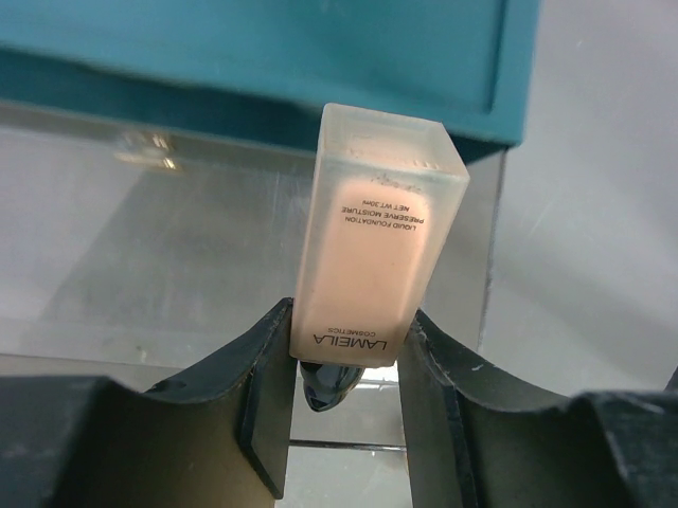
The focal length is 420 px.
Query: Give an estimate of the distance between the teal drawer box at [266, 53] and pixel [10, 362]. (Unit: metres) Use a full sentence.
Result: distance from the teal drawer box at [266, 53] to pixel [10, 362] is roughly 0.270 m
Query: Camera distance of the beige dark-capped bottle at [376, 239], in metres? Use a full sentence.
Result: In camera coordinates, the beige dark-capped bottle at [376, 239] has a depth of 0.098 m.
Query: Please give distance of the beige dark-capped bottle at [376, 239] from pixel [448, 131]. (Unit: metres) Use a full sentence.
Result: The Euclidean distance from the beige dark-capped bottle at [376, 239] to pixel [448, 131] measures 0.071 m.
